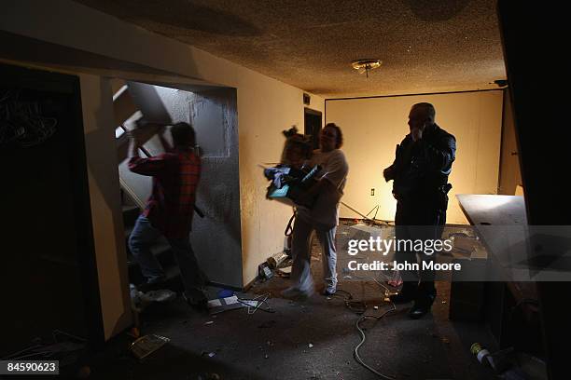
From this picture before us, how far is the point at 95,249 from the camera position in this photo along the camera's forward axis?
6.84ft

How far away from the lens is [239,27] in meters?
1.90

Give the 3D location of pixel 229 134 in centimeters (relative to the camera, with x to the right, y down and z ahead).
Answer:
(-50, -49, 290)

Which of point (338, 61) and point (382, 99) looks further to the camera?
point (382, 99)

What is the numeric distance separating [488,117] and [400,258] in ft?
10.2

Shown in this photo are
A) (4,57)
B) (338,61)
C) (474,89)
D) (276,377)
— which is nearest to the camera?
(4,57)

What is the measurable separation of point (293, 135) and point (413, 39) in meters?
1.21

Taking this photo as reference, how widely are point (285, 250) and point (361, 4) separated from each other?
9.62 ft

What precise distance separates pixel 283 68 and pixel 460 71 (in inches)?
73.7

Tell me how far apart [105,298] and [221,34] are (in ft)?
6.13

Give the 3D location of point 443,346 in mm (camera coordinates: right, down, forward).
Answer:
(1049, 1043, 2170)

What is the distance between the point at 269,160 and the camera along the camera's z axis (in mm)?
3500

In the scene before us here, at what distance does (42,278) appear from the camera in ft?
8.06

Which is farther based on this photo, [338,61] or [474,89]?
[474,89]

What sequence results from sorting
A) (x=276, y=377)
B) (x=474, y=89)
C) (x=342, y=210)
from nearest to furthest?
1. (x=276, y=377)
2. (x=474, y=89)
3. (x=342, y=210)

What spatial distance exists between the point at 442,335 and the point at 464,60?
7.51 ft

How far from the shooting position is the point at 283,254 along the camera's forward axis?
390 cm

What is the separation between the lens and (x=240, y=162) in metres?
2.95

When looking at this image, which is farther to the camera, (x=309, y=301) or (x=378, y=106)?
(x=378, y=106)

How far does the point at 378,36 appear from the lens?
6.99 ft

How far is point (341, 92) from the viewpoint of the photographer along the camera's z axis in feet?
16.2

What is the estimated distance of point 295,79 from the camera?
3645mm

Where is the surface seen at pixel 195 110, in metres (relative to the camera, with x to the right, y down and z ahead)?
(-0.83, -0.73, 3.00)
